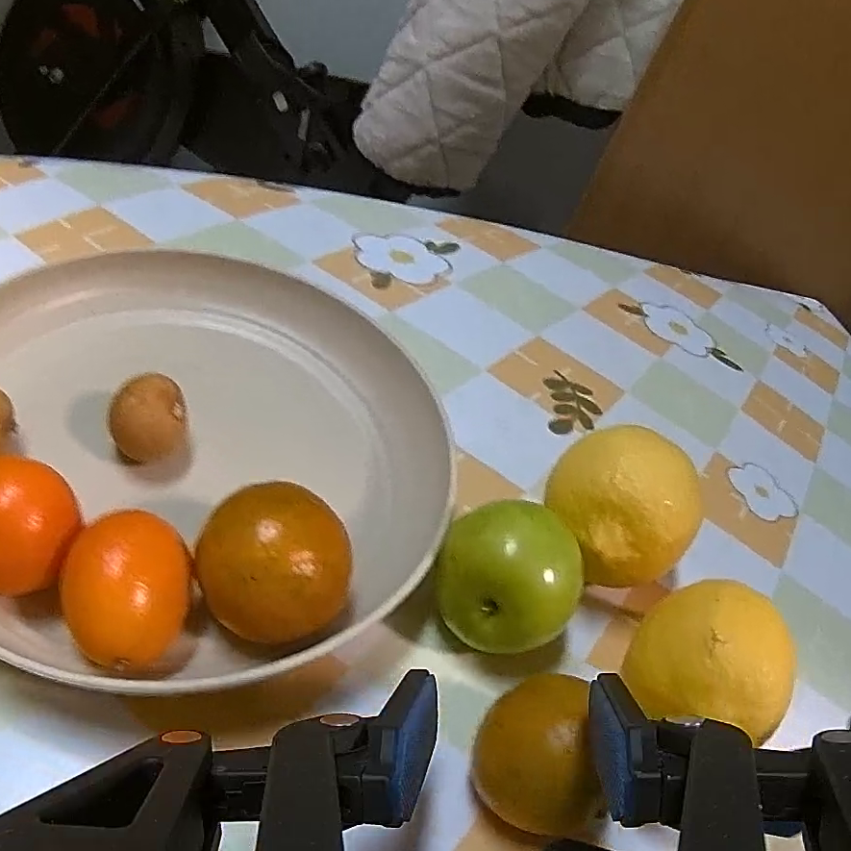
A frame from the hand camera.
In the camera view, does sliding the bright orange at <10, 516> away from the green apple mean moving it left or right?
left
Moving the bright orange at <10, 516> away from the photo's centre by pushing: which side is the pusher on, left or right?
right
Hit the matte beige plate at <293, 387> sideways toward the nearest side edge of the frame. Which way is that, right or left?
left
